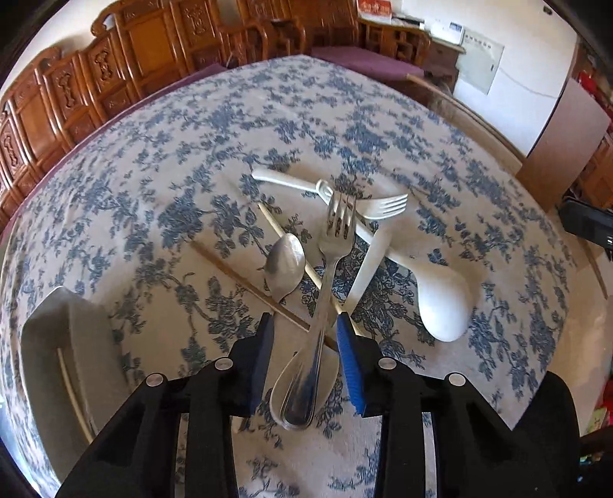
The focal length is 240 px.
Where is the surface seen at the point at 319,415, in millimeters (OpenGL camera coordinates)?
(9, -100, -129)

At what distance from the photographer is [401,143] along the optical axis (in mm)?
256

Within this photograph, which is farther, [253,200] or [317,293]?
[253,200]

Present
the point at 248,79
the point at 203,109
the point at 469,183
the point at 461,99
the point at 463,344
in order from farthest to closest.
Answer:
the point at 461,99 > the point at 248,79 > the point at 203,109 > the point at 469,183 > the point at 463,344

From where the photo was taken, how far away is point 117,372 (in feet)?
0.423

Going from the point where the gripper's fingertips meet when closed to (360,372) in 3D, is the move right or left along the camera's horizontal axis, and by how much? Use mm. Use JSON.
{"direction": "right", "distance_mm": 20}

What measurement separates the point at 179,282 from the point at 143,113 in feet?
1.518

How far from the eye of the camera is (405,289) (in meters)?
0.168

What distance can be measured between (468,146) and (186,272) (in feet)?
1.342

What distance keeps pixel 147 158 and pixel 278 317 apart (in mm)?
298

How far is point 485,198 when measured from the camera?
0.711ft

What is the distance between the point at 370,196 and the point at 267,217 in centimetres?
9.7

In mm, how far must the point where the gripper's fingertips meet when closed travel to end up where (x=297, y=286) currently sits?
44

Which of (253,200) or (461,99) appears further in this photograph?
(461,99)

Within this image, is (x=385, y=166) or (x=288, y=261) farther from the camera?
(x=385, y=166)

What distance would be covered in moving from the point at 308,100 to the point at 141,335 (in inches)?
14.95

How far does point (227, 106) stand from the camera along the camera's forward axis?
1.027 ft

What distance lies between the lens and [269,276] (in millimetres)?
172

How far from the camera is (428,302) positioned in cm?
14.5

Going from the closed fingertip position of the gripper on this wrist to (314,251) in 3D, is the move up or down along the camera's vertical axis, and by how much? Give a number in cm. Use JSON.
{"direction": "up", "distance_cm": 4.2}

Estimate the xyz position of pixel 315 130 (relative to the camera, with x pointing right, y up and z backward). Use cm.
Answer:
(1.1, 16.3, -26.4)

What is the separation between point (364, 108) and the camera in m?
0.301

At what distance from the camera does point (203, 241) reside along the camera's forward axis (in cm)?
18.9

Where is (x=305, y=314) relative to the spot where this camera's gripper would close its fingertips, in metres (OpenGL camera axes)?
(0.000, -0.003, -0.031)

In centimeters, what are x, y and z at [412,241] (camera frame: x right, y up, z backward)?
(9.2, 1.6, -18.8)

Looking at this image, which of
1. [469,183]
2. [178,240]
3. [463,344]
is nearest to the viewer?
[463,344]

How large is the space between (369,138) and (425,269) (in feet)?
0.625
